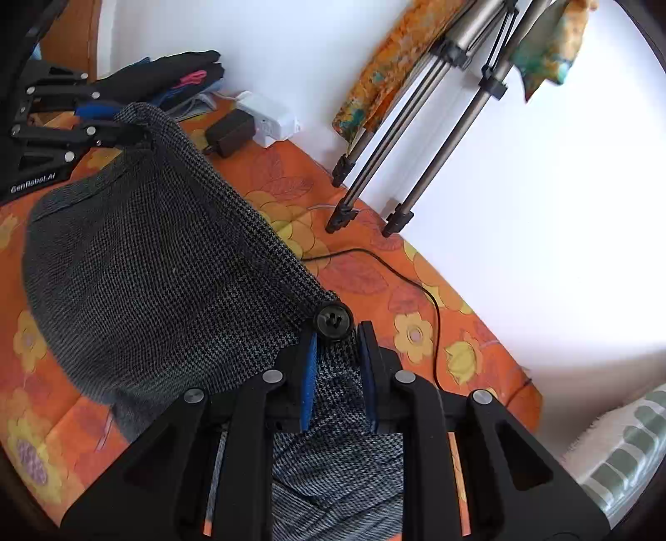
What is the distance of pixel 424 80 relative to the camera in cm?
16.8

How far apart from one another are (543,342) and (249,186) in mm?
513

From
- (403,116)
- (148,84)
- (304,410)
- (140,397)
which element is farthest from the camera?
(148,84)

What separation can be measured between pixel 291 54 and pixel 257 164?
183mm

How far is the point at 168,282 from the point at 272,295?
0.252ft

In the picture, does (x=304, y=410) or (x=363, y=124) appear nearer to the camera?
(x=304, y=410)

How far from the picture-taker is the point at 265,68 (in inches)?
12.60

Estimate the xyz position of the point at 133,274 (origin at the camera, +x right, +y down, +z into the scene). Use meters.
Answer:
(-0.147, 0.009, 0.145)

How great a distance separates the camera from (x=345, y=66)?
10.38 inches

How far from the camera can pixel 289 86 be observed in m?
0.325

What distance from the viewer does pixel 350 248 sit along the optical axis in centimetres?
33.0

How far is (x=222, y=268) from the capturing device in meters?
0.152

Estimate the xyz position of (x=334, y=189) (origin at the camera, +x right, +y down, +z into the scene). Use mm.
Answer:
(0, -109, 373)

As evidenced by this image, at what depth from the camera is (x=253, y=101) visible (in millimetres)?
307

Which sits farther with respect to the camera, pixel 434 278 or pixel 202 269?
pixel 434 278

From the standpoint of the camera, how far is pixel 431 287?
0.354 metres

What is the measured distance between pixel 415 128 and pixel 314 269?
0.210 meters

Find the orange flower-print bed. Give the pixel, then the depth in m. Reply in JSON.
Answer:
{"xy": [416, 300], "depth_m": 0.331}
